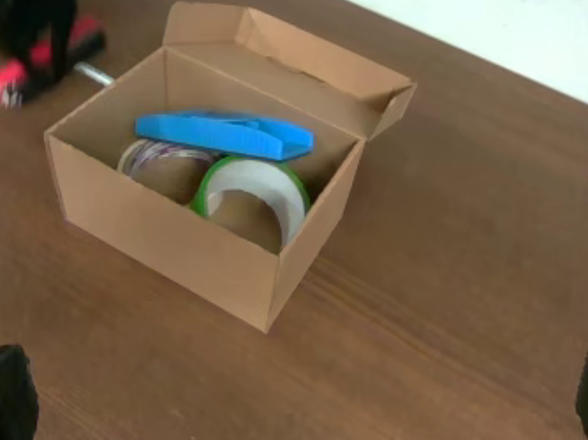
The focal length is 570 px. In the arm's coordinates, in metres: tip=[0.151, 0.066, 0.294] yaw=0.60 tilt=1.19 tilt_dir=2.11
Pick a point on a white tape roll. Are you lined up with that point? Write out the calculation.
White tape roll: at (264, 178)
Going straight down, the gripper lands: below the picture
Error right in the picture ~ -0.001 m
Error up in the picture ~ 0.267 m
Picture right, in the arm's axes = (cos(yaw), sin(yaw)) = (cos(0.60), sin(0.60)) = (0.825, 0.565)
Picture up, in the arm's axes = (-sin(yaw), cos(yaw)) = (-0.565, 0.825)
Move = error right * picture right + error up * picture up = -0.001 * (0.825, 0.565) + 0.267 * (-0.565, 0.825) = (-0.152, 0.220) m
Goal = tip + move = (0.151, 0.066) + (-0.152, 0.220) = (-0.001, 0.286) m
Length of the move = sqrt((-0.152)**2 + 0.220**2) = 0.267 m
Lined up (within 0.02 m)? 0.267 >= 0.02, so no
